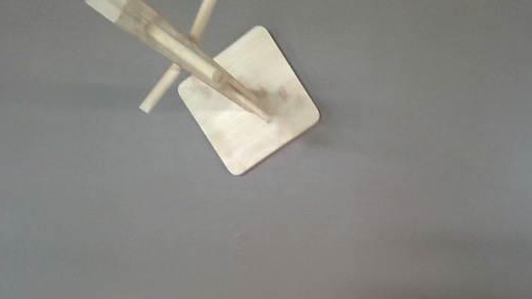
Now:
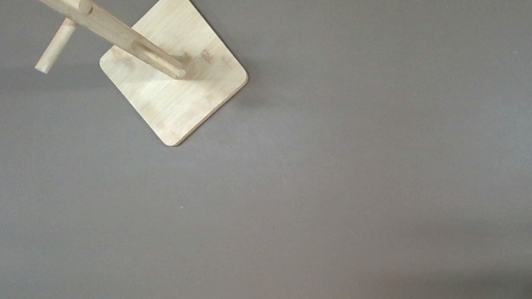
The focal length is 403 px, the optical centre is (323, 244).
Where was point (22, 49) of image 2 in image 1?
[107, 68]
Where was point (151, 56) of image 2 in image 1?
[237, 95]
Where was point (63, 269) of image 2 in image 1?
[115, 280]
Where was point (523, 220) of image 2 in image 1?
out of view
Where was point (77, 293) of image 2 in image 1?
out of view
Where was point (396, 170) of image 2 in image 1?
[455, 223]
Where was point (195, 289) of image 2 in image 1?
out of view
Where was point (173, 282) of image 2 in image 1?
out of view
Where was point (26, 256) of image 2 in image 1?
[82, 263]
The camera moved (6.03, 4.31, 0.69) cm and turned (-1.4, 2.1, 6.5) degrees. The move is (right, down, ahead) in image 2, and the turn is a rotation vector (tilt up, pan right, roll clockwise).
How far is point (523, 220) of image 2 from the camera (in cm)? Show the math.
In image 1: out of view, so can't triangulate
Depth by eye ≈ 59.6 cm
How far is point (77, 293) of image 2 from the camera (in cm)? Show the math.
In image 1: out of view, so can't triangulate
Depth by eye ≈ 64.8 cm
